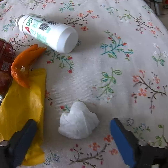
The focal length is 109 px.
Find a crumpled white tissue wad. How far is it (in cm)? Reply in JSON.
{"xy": [78, 120], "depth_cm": 10.2}
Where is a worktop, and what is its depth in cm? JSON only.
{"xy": [127, 58], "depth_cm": 11.6}
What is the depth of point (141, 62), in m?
0.112
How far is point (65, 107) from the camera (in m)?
0.111
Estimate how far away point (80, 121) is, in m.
0.101
